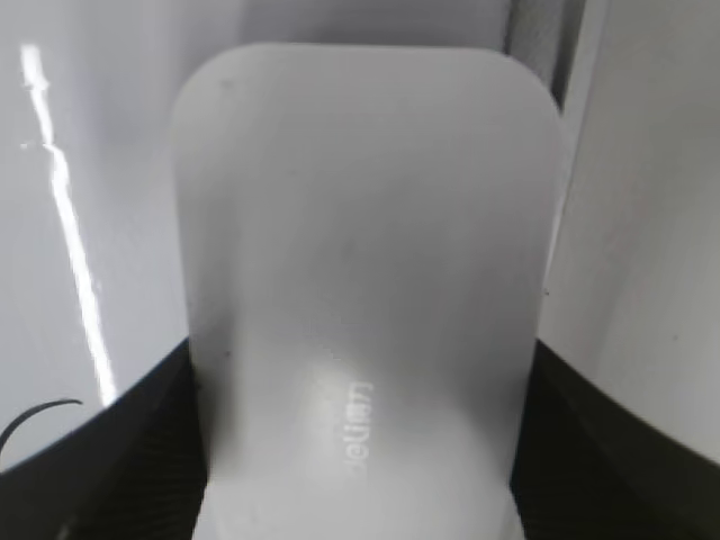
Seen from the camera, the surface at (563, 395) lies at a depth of 8.9 cm.
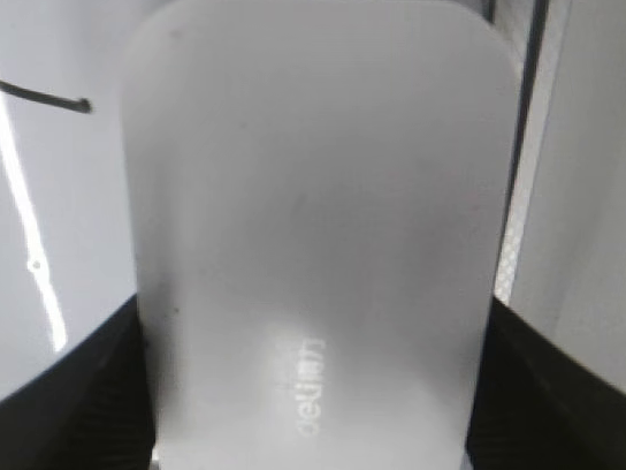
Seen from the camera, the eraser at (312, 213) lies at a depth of 9.2 cm.
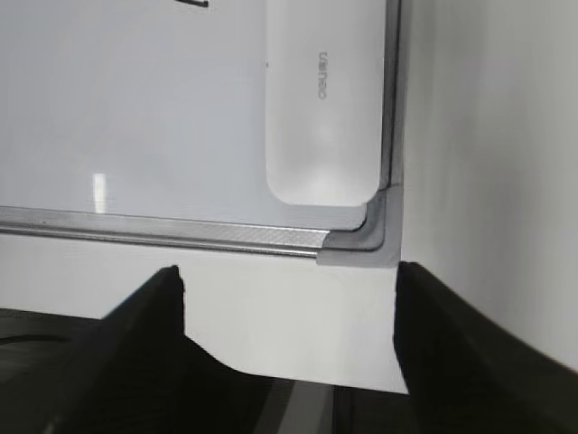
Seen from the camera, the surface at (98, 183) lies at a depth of 29.0 cm.
